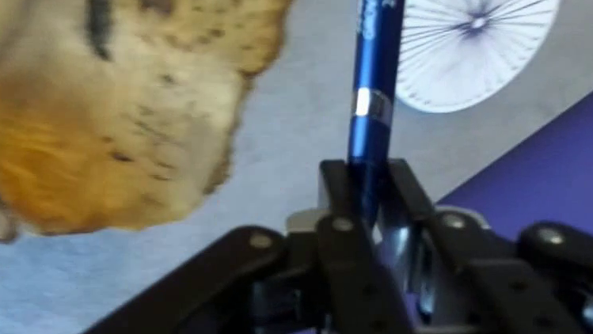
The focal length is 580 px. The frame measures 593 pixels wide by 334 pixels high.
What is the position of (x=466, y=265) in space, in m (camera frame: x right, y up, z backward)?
(0.030, -0.018, -0.108)

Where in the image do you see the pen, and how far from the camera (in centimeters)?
[378, 28], 13.6 centimeters

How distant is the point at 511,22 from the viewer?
311mm

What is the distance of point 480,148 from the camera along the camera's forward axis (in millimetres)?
372

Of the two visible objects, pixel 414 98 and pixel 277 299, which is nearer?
pixel 277 299

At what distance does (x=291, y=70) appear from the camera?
27.8 cm

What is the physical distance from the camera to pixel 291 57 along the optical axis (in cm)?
27.3

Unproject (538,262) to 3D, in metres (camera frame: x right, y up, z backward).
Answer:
(0.048, -0.019, -0.120)

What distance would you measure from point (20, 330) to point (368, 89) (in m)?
0.248

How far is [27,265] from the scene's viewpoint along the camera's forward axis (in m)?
0.278

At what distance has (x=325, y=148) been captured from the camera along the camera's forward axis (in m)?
0.317

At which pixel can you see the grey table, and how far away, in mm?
(322, 51), 279 mm

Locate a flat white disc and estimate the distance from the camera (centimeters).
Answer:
(480, 12), 29.9 centimeters

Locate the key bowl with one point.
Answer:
(17, 51)

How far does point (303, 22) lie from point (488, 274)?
184mm

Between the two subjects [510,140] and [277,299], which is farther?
[510,140]

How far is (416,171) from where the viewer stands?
1.176 ft

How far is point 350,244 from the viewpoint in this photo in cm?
12.1

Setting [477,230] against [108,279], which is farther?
[108,279]

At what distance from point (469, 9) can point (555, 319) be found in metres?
0.231

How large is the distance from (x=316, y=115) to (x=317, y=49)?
38 mm
